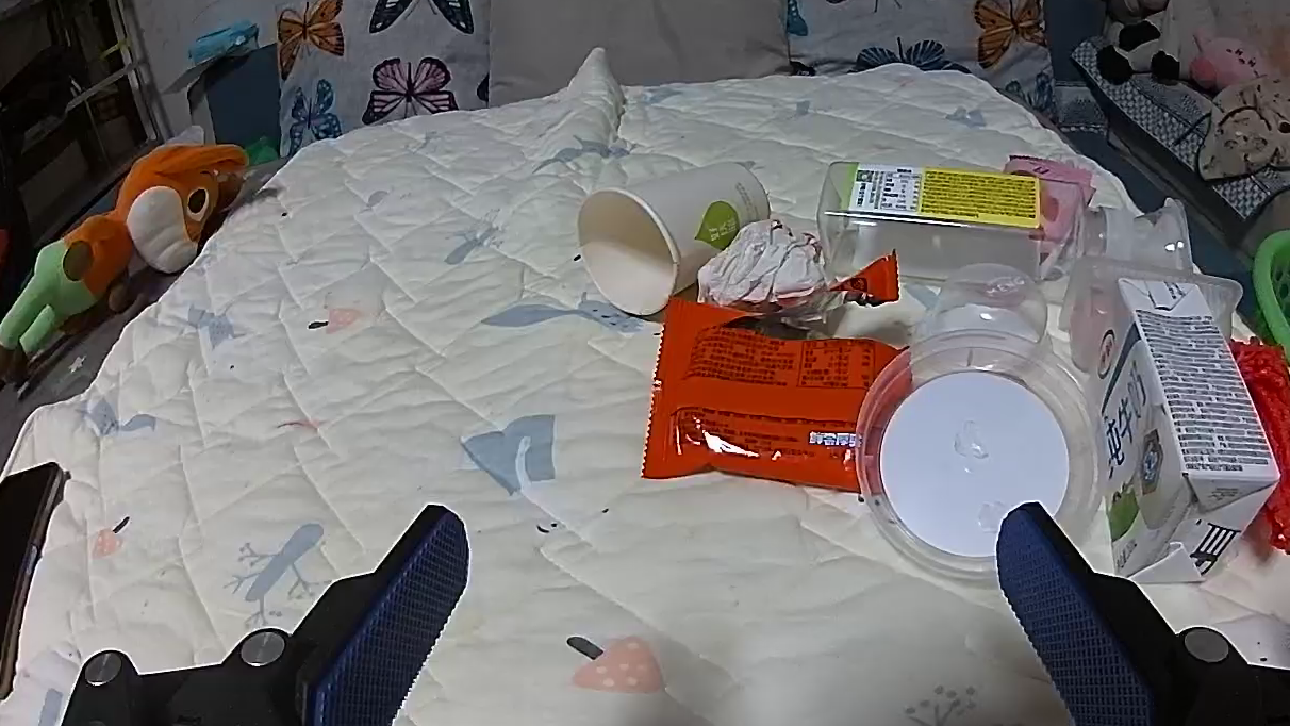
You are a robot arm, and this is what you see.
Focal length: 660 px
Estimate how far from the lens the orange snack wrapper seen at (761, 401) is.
Approx. 25.3 cm

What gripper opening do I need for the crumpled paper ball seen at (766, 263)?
Approx. 5.4 cm

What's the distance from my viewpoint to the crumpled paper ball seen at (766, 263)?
Approx. 28.4 cm

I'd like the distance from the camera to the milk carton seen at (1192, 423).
Approx. 16.8 cm

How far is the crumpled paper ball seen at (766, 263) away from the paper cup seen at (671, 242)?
Approx. 4.3 cm

